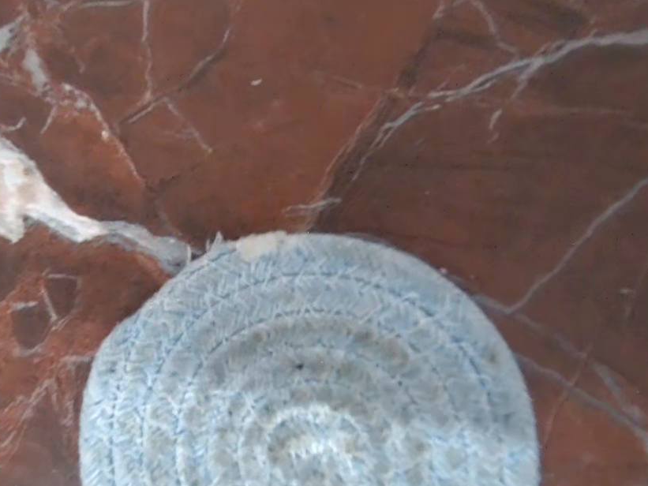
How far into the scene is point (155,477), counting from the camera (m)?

0.126 metres

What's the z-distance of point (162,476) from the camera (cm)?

12.6 centimetres

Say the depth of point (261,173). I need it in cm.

13.7 centimetres

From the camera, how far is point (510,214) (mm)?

146 millimetres

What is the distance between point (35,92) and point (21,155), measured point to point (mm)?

16 millimetres

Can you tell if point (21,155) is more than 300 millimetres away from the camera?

no

